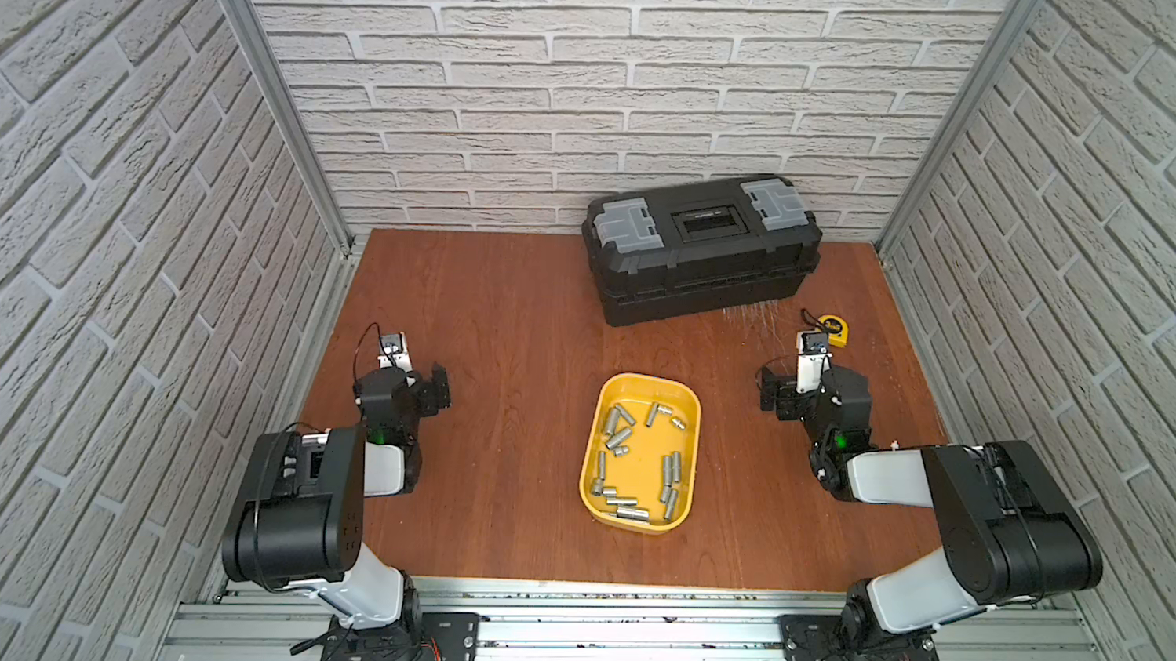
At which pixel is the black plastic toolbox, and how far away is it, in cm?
(667, 255), 97.4 cm
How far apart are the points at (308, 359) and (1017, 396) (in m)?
1.227
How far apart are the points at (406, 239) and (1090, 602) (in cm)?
129.4
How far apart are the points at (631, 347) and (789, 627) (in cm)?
50.0
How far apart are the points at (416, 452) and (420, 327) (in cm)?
38.7
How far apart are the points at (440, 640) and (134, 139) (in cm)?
73.6
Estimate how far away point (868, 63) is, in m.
0.958
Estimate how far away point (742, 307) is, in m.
1.121
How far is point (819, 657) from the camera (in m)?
0.743
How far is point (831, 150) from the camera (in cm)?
110.2
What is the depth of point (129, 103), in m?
0.674
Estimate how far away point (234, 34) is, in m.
0.883
